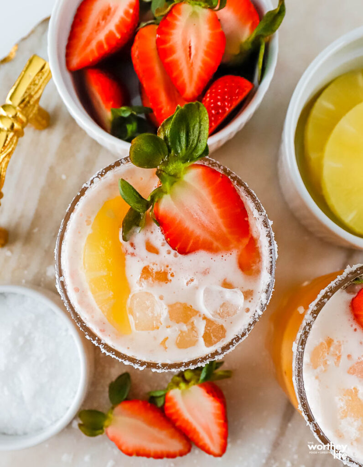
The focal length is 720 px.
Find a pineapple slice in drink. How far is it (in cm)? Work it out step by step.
Position in the image: (108, 264)
Edge pixels: (104, 202), (114, 327)
Apparent size = √((114 - 104)² + (327 - 202)²) = 125 px
True size ≈ 4.6 cm
Depth = focal length × true size / apparent size = 720 × 4.6 / 125 = 26.5 cm
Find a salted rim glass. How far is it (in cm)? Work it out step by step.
Position in the image: (187, 363)
Edge pixels: (64, 299), (275, 254)
Apparent size = √((275 - 64)² + (299 - 254)²) = 216 px
True size ≈ 8.3 cm
Depth = focal length × true size / apparent size = 720 × 8.3 / 216 = 27.7 cm
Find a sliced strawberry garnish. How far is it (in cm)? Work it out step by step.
Position in the image: (135, 425)
Edge pixels: (80, 410), (188, 451)
Apparent size = √((188 - 80)² + (451 - 410)²) = 116 px
True size ≈ 5.2 cm
Depth = focal length × true size / apparent size = 720 × 5.2 / 116 = 32.3 cm
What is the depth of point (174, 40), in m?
0.280
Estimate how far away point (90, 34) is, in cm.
29.5
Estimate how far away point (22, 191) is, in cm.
33.6
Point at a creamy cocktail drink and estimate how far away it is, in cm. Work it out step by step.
Position in the image: (168, 260)
Edge pixels: (61, 245), (271, 275)
Apparent size = √((271 - 61)² + (275 - 245)²) = 212 px
True size ≈ 8.0 cm
Depth = focal length × true size / apparent size = 720 × 8.0 / 212 = 27.2 cm
